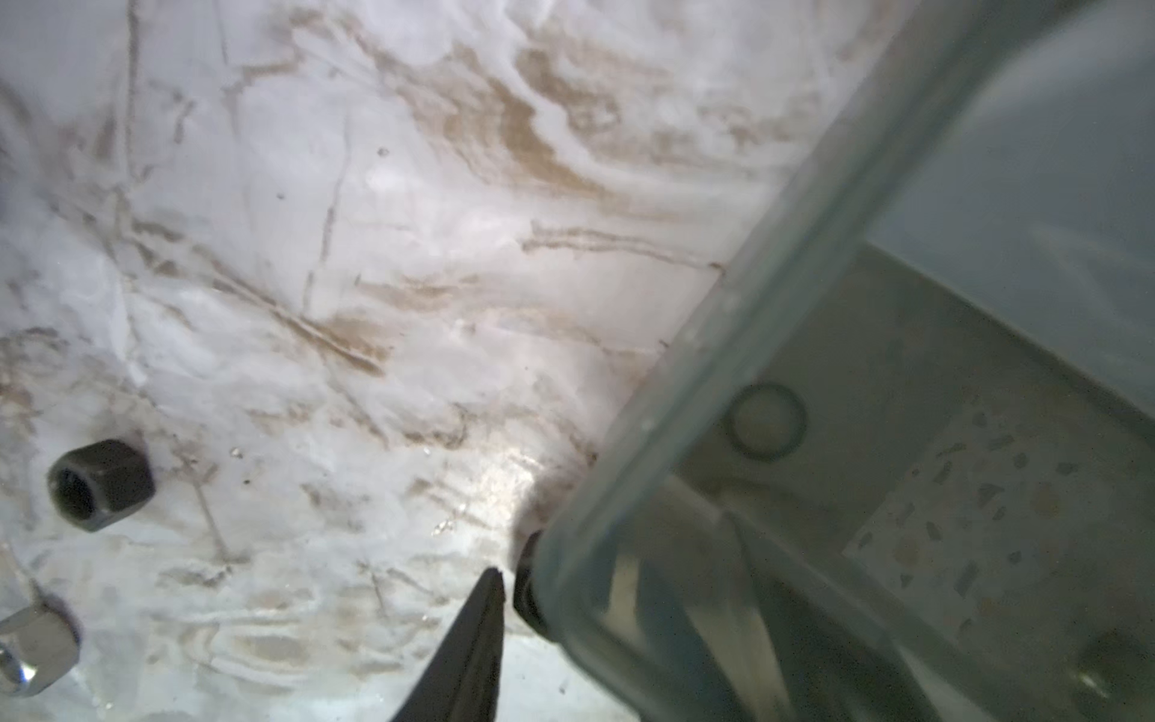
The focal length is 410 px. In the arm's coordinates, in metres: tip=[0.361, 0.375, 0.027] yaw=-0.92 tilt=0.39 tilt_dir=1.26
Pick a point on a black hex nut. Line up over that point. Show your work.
Black hex nut: pixel (102, 485)
Spot straight below the gripper: (569, 574)
Gap right in the image ≈ -0.130 m
Gap up in the image ≈ 0.015 m
Image right, in the arm's axes = (cos(yaw), sin(yaw)) = (cos(-0.92), sin(-0.92)) = (0.606, -0.796)
Image up, in the arm's axes = (-sin(yaw), cos(yaw)) = (0.796, 0.606)
Move = gap right × image right + gap up × image up = -0.130 × (0.606, -0.796) + 0.015 × (0.796, 0.606) = (-0.067, 0.113) m
Target = tip + move = (0.361, 0.375) + (-0.067, 0.113) = (0.294, 0.488) m
Length of the move = √((-0.067)² + 0.113²) = 0.131 m
Already lined up (within 0.02 m)? 0.131 ≥ 0.02, so no
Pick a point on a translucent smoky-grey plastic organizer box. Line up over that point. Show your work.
Translucent smoky-grey plastic organizer box: pixel (880, 452)
Spot straight below the gripper: (569, 574)
Gap right in the image ≈ 0.063 m
Gap up in the image ≈ 0.035 m
Image right, in the arm's axes = (cos(yaw), sin(yaw)) = (cos(-0.92), sin(-0.92)) = (0.606, -0.796)
Image up, in the arm's axes = (-sin(yaw), cos(yaw)) = (0.796, 0.606)
Move = gap right × image right + gap up × image up = 0.063 × (0.606, -0.796) + 0.035 × (0.796, 0.606) = (0.066, -0.029) m
Target = tip + move = (0.361, 0.375) + (0.066, -0.029) = (0.427, 0.346) m
Length of the move = √(0.066² + (-0.029)²) = 0.072 m
Already lined up (within 0.02 m)? 0.072 ≥ 0.02, so no
